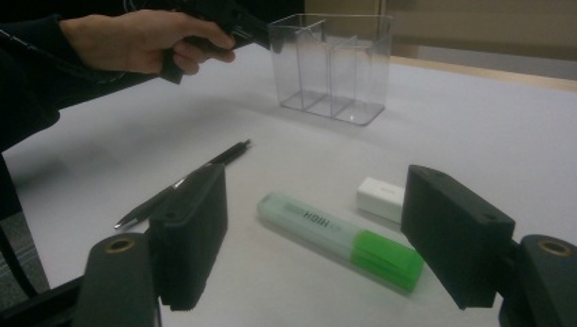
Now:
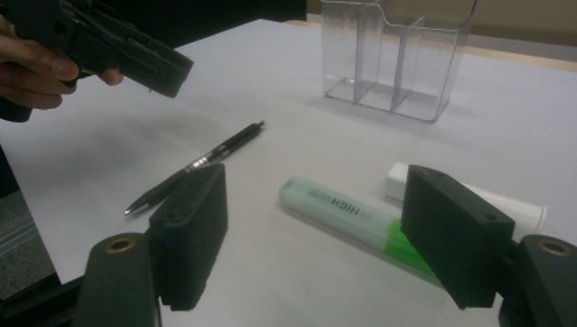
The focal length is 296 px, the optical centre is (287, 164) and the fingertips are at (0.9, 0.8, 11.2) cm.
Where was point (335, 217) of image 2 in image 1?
[307, 229]
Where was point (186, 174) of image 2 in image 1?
[172, 190]
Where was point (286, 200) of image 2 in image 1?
[264, 214]
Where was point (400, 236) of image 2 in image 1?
[367, 246]
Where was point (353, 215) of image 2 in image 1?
[323, 227]
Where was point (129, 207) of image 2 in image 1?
[119, 222]
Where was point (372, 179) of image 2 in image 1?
[337, 191]
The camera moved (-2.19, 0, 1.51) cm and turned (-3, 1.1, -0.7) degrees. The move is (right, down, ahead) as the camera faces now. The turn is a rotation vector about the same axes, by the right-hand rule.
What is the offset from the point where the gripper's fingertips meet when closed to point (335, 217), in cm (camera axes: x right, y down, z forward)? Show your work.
Same point in image 1: (307, 229)
Lens distortion: small
Corrected for the turn = (307, 229) rotated by (3, -1.1, 0.7) degrees = (300, 213)
Disparity in x = 300 - 335 = -35 px
Pixels from centre = 300 - 287 = 13 px
Depth = (focal length * move right - pixels from centre * move ahead) / disparity = (296 * (-2.19) - 13 * 1.51) / (-35) = (-648.24 - 19.63) / (-35) = -667.87 / (-35) = 19.1 cm
Right of the camera = (x - centre x) * depth / focal length = (335 - 287) * 19.1 / 296 = 3.1 cm
Down from the camera = (y - centre y) * depth / focal length = (217 - 164) * 19.1 / 296 = 3.4 cm
From the fingertips = (right, down, depth) - fingertips = (3.1, 3.4, 19.1) - (0.9, 0.8, 11.2) = (2.2, 2.6, 7.9) cm
If I closed now, would that point be between the fingertips? no
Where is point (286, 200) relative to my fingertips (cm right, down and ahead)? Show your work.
Same point in image 1: (264, 214)
Lens distortion: small
Corrected for the turn = (264, 214) rotated by (3, -1.1, 0.7) degrees = (258, 198)
Disparity in x = 258 - 286 = -28 px
Pixels from centre = 258 - 287 = -29 px
Depth = (focal length * move right - pixels from centre * move ahead) / disparity = (296 * (-2.19) - (-29) * 1.51) / (-28) = (-648.24 - (-43.79)) / (-28) = -604.45 / (-28) = 21.6 cm
Right of the camera = (x - centre x) * depth / focal length = (286 - 287) * 21.6 / 296 = -0.1 cm
Down from the camera = (y - centre y) * depth / focal length = (200 - 164) * 21.6 / 296 = 2.6 cm
From the fingertips = (right, down, depth) - fingertips = (-0.1, 2.6, 21.6) - (0.9, 0.8, 11.2) = (-1.0, 1.8, 10.4) cm
If I closed now, would that point be between the fingertips? no
